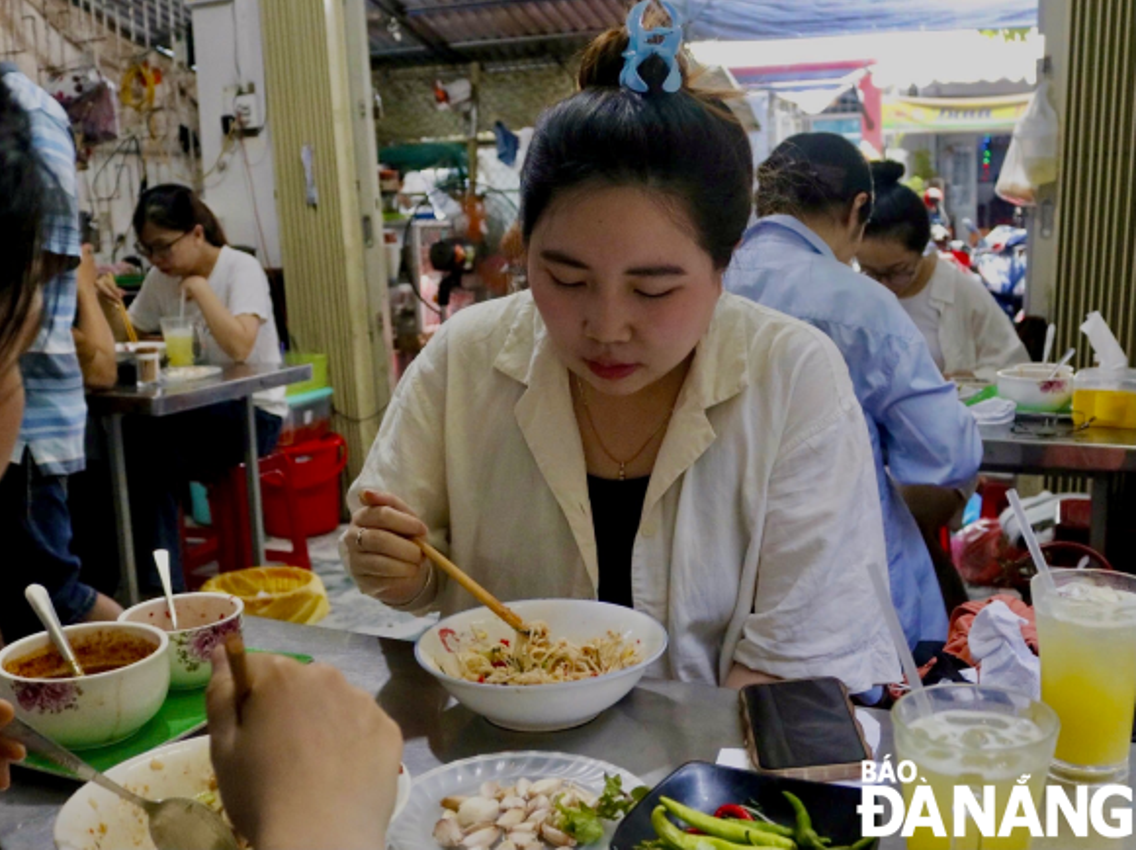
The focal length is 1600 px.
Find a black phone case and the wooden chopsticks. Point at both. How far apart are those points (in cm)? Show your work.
Black phone case: pixel (804, 729), depth ≈ 108.3 cm
Wooden chopsticks: pixel (474, 587), depth ≈ 125.1 cm
Difference across the image ≈ 23.9 cm
Depth difference = 125.1 − 108.3 = 16.8 cm
Total distance = √(difference across the image² + depth difference²) = √(23.9² + 16.8²) = 29.2 cm
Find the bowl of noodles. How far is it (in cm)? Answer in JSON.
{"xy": [542, 661], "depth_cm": 123.2}
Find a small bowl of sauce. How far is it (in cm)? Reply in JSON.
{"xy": [94, 692], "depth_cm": 110.6}
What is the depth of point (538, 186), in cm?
136.8
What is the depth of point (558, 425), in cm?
141.9
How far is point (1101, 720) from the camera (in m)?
1.040
